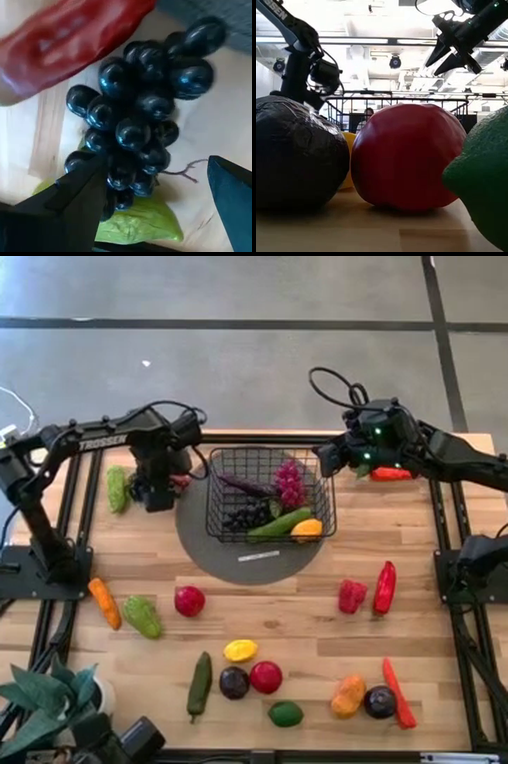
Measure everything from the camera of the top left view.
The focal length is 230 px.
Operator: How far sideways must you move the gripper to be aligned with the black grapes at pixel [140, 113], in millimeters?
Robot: 11 to the left
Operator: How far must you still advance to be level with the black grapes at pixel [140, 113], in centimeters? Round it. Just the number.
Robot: 1
